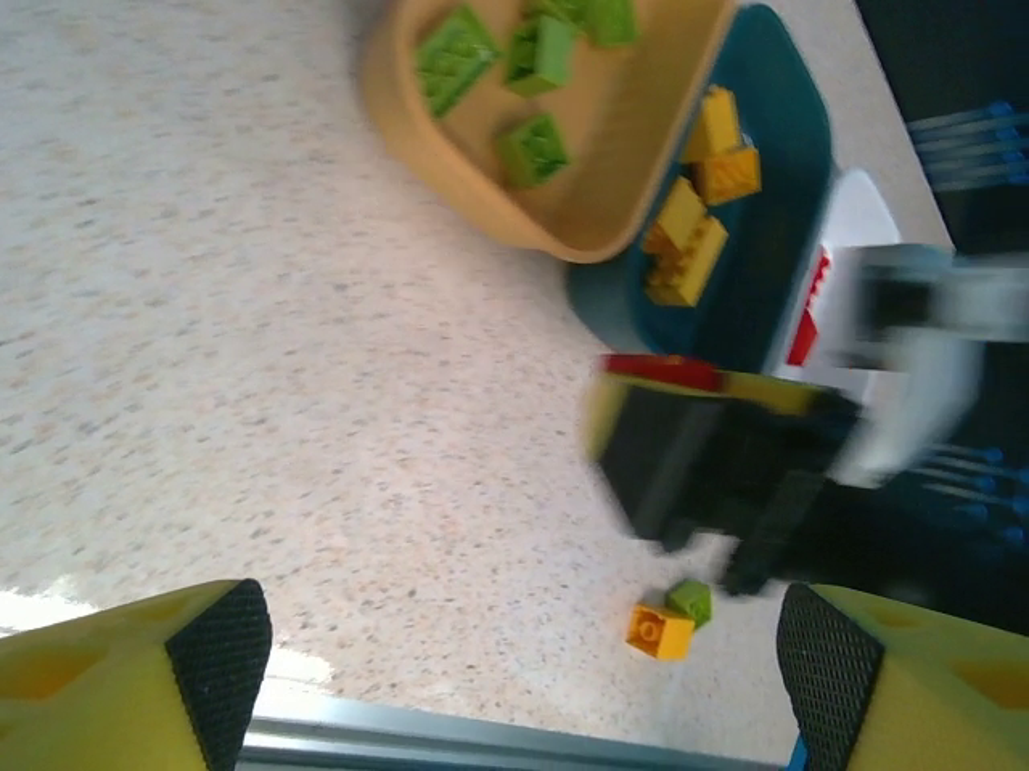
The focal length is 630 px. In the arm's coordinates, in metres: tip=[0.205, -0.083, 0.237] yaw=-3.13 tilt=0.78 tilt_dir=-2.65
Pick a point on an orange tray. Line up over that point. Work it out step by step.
Orange tray: at (627, 103)
Where the gripper would land: (174, 405)
Gap right in the image ≈ 0.262 m
Gap up in the image ≈ 0.165 m
Image right, in the arm's axes = (cos(yaw), sin(yaw)) = (cos(-3.13), sin(-3.13)) = (-1.000, -0.012)
Image up, in the arm's axes = (-sin(yaw), cos(yaw)) = (0.012, -1.000)
Move = gap right × image right + gap up × image up = 0.262 × (-1.000, -0.012) + 0.165 × (0.012, -1.000) = (-0.260, -0.168) m
Goal = tip + move = (0.205, -0.083) + (-0.260, -0.168) = (-0.055, -0.251) m
Distance to move = √((-0.260)² + (-0.168)²) = 0.310 m
Lined up before moving (within 0.02 m)? 0.310 ≥ 0.02, so no
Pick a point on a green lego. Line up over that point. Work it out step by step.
Green lego: at (459, 52)
Where the gripper would land: (174, 405)
Gap right in the image ≈ 0.138 m
Gap up in the image ≈ 0.169 m
Image right, in the arm's axes = (cos(yaw), sin(yaw)) = (cos(-3.13), sin(-3.13)) = (-1.000, -0.012)
Image up, in the arm's axes = (-sin(yaw), cos(yaw)) = (0.012, -1.000)
Move = gap right × image right + gap up × image up = 0.138 × (-1.000, -0.012) + 0.169 × (0.012, -1.000) = (-0.136, -0.171) m
Goal = tip + move = (0.205, -0.083) + (-0.136, -0.171) = (0.069, -0.254) m
Distance to move = √((-0.136)² + (-0.171)²) = 0.218 m
Lined up before moving (within 0.02 m)? 0.218 ≥ 0.02, so no
